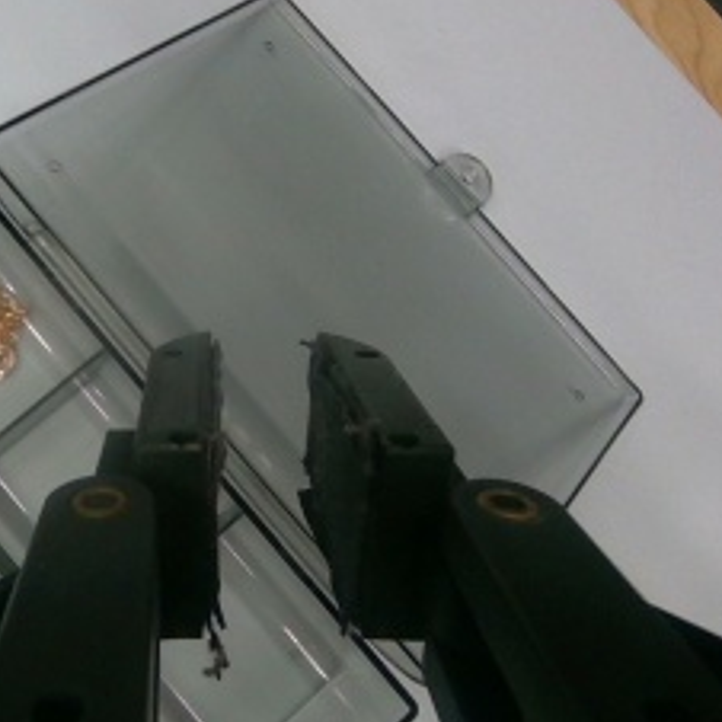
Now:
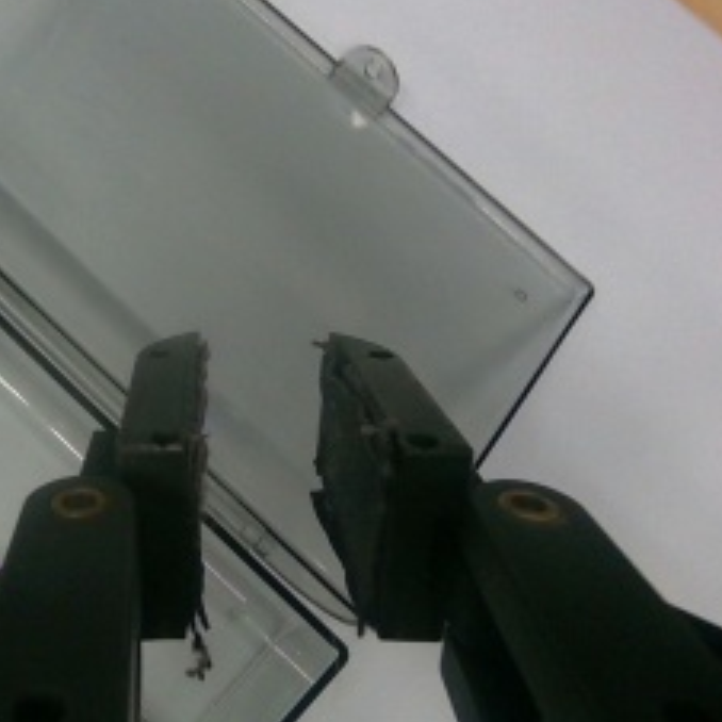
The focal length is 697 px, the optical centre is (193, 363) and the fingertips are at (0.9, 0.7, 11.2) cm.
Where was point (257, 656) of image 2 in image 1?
[315, 693]
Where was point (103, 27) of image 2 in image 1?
[230, 108]
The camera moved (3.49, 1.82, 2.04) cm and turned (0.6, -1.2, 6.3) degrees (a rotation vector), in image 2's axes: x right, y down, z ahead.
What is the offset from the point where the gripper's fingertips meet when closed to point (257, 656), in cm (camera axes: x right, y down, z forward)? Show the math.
Match in image 1: (315, 693)
Lens distortion: small
With the camera's turn undone = (315, 693) rotated by (-0.6, 1.2, -6.3) degrees = (367, 687)
Shift in x = 367 - 257 = 110 px
Pixels from centre = 367 - 193 = 174 px
Depth = (focal length × move right - pixels from centre × move ahead) / shift = (697 × 3.49 - 174 × 2.04) / 110 = (2432.53 - 354.96) / 110 = 2077.57 / 110 = 18.9 cm
Right of the camera = (x - centre x) × depth / focal length = (257 - 193) × 18.9 / 697 = 1.7 cm
Down from the camera = (y - centre y) × depth / focal length = (656 - 363) × 18.9 / 697 = 7.9 cm
Offset = (right, down, depth) - fingertips = (1.7, 7.9, 18.9) - (0.9, 0.7, 11.2) = (0.8, 7.2, 7.7) cm
Between the fingers? no
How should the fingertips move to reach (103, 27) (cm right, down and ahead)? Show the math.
Match in image 1: (230, 108)
Lens distortion: small
With the camera's turn undone = (230, 108) rotated by (-0.6, 1.2, -6.3) degrees = (217, 113)
Shift in x = 217 - 103 = 114 px
Pixels from centre = 217 - 193 = 24 px
Depth = (focal length × move right - pixels from centre × move ahead) / shift = (697 × 3.49 - 24 × 2.04) / 114 = (2432.53 - 48.96) / 114 = 2383.57 / 114 = 20.9 cm
Right of the camera = (x - centre x) × depth / focal length = (103 - 193) × 20.9 / 697 = -2.7 cm
Down from the camera = (y - centre y) × depth / focal length = (27 - 363) × 20.9 / 697 = -10.1 cm
Offset = (right, down, depth) - fingertips = (-2.7, -10.1, 20.9) - (0.9, 0.7, 11.2) = (-3.6, -10.8, 9.7) cm
Between the fingers? no
